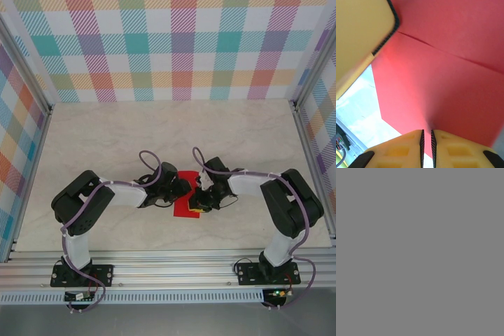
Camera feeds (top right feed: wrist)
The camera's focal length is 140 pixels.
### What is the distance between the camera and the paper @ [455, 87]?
64 millimetres

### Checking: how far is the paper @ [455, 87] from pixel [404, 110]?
52 millimetres

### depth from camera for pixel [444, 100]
72 millimetres

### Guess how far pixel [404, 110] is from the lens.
104 millimetres

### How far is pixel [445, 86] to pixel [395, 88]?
43 millimetres

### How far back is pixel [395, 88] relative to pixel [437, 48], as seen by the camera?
37 millimetres

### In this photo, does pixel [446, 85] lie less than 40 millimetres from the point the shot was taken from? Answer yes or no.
no

